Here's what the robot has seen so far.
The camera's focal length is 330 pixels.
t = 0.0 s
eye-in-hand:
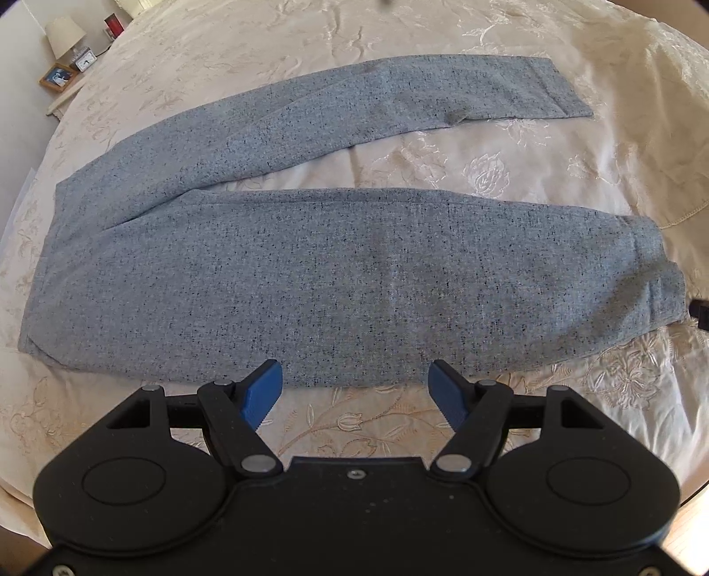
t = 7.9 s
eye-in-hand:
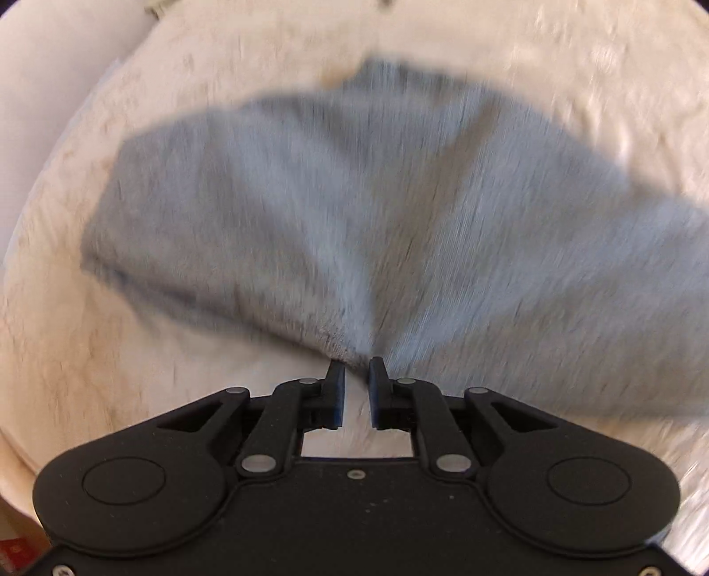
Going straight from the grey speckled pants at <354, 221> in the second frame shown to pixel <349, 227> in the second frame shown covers 0.005 m.
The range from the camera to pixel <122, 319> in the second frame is 0.233 m.
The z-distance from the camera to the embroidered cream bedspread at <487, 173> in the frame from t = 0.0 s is 0.320 m.
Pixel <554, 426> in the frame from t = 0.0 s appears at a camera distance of 0.068 m.
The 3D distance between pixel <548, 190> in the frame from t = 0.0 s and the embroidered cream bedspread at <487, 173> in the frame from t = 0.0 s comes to 0.071 m.
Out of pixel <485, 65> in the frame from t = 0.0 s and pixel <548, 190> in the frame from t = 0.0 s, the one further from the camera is pixel <485, 65> in the frame from t = 0.0 s.
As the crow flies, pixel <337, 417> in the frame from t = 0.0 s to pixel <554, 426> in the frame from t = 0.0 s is 0.203 m.
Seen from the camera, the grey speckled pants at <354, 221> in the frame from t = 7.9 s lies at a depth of 0.191 m.
